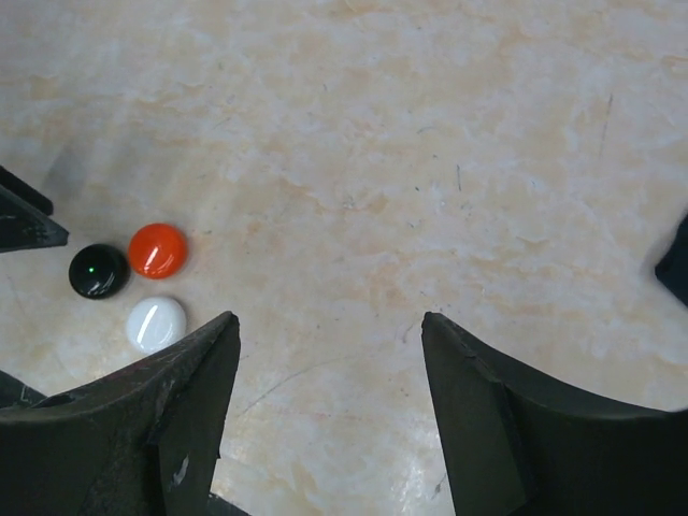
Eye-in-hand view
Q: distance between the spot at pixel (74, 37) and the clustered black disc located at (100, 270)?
0.254 m.

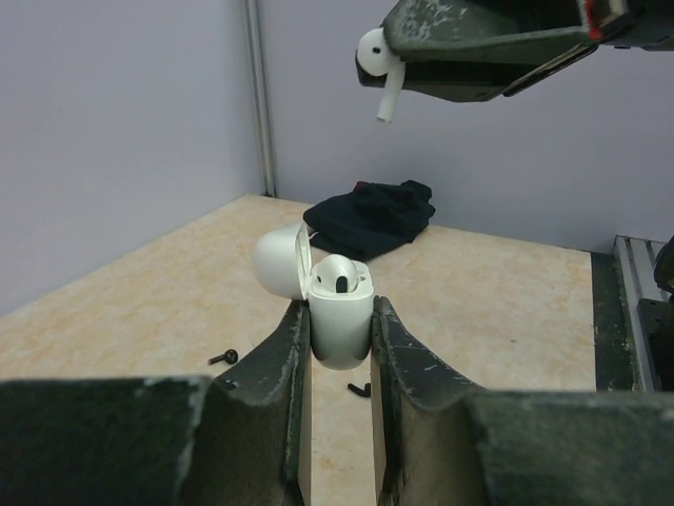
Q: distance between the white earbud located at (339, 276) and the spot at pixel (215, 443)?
0.086 m.

